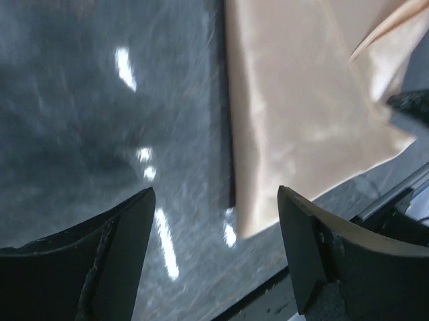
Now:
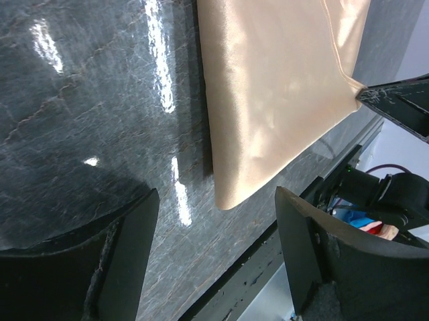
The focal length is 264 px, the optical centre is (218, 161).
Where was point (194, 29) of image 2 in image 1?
[226, 97]
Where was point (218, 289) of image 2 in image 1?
[240, 310]
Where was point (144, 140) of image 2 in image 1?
[181, 176]
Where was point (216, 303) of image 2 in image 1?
out of view
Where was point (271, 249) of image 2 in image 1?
hidden
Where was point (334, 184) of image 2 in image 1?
[375, 225]
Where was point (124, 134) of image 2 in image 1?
[166, 172]
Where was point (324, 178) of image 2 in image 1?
[363, 219]
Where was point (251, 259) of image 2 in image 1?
[276, 288]
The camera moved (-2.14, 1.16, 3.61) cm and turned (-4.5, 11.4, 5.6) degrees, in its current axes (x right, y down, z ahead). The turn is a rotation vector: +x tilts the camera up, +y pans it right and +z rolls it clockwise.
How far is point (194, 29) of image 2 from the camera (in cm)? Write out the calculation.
Same point in image 1: (226, 97)
Lens distortion: small
Corrected for the turn = (226, 97) rotated by (4.5, -11.4, -5.6) degrees = (165, 75)
Disparity in y = 75 - 29 = 46 px
Pixels from centre = 75 - 161 = -86 px
Depth = (focal length * move down - pixels from centre * move ahead) / disparity = (264 * 1.16 - (-86) * 3.61) / 46 = (306.24 - (-310.46)) / 46 = 616.7 / 46 = 13.4 cm
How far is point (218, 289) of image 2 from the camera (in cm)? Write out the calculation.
Same point in image 1: (240, 310)
Lens distortion: small
Corrected for the turn = (240, 310) rotated by (4.5, -11.4, -5.6) degrees = (200, 283)
Disparity in x = 200 - 218 = -18 px
Pixels from centre = 200 - 218 = -18 px
Depth = (focal length * move right - pixels from centre * move ahead) / disparity = (264 * (-2.14) - (-18) * 3.61) / (-18) = (-564.96 - (-64.98)) / (-18) = -499.98 / (-18) = 27.8 cm
